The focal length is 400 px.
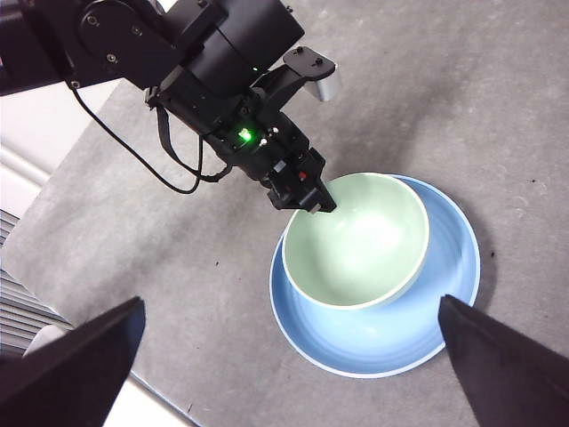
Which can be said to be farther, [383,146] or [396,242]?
[383,146]

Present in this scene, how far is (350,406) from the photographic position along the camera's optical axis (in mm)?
347

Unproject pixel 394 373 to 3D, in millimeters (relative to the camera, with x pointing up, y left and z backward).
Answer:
(-128, -82, -320)

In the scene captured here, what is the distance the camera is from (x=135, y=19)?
24.7 centimetres

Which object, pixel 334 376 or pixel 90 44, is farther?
pixel 334 376

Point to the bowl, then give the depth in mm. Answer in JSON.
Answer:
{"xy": [356, 241], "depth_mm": 416}

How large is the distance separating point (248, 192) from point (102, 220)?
267 millimetres

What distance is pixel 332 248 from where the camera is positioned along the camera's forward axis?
0.414 metres

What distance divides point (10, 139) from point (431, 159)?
137.2 centimetres

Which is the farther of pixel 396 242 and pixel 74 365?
pixel 396 242

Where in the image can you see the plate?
(432, 312)

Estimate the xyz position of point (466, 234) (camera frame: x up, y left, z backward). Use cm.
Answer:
(-1.9, -15.2, -35.0)

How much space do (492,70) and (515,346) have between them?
438 millimetres

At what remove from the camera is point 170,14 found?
273mm

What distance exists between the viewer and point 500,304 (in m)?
0.334

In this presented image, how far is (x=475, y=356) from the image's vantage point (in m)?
0.101

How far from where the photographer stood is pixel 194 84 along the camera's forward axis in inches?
11.01

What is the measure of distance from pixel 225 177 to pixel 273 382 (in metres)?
0.280

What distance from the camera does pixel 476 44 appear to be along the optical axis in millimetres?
473
